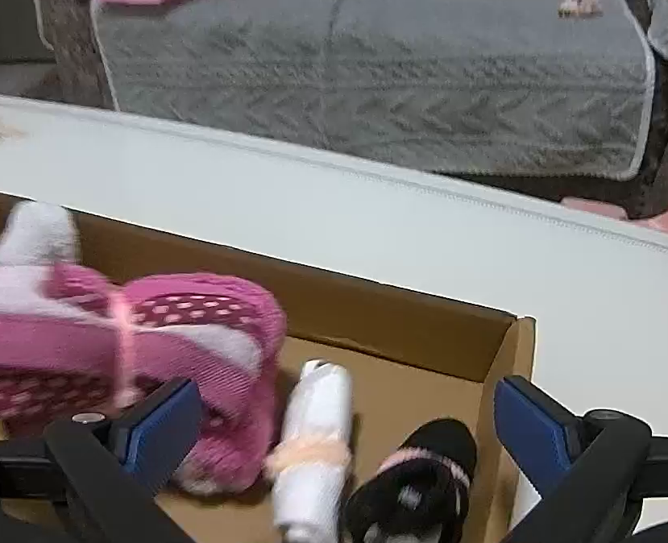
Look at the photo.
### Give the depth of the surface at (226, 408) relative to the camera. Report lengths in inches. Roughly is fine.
Depth: 8 in.

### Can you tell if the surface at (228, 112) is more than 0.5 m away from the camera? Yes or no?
Yes.

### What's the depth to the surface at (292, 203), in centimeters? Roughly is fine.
Maybe 39 cm.

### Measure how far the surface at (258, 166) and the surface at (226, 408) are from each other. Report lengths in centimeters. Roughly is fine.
Roughly 26 cm in a straight line.

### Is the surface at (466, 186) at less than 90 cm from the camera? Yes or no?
Yes.

